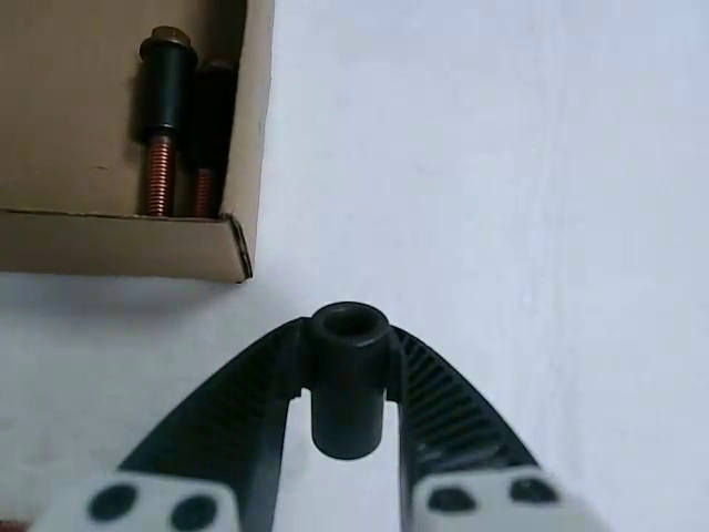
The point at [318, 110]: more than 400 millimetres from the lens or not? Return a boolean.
false
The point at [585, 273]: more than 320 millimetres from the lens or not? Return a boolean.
false
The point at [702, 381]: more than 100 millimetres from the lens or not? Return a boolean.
true
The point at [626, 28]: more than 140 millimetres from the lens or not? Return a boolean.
true
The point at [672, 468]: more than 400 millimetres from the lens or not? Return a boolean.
false
